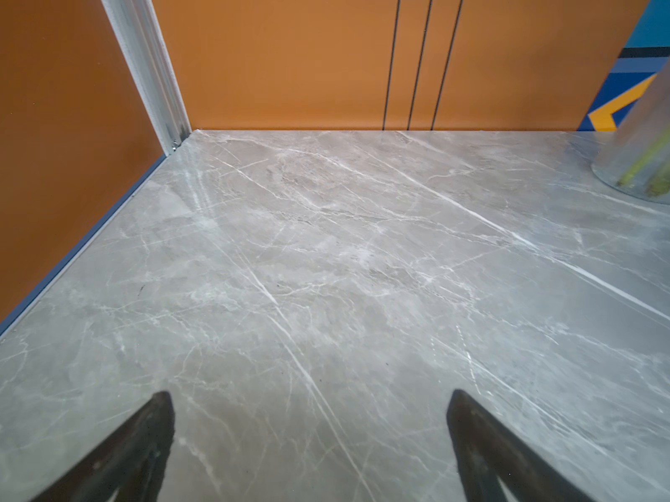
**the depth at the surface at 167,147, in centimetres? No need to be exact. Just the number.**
43

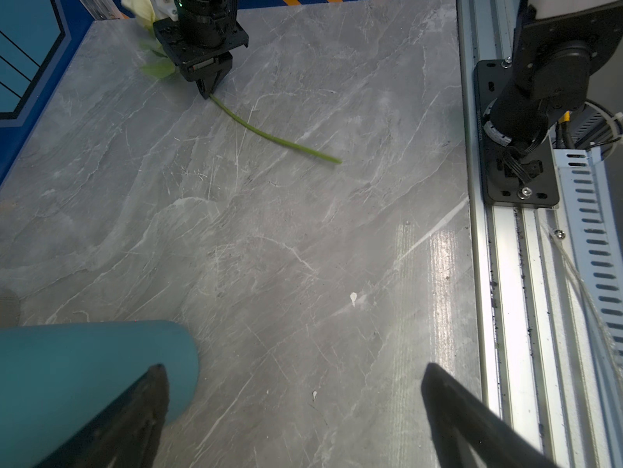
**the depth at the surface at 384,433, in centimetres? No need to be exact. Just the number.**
25

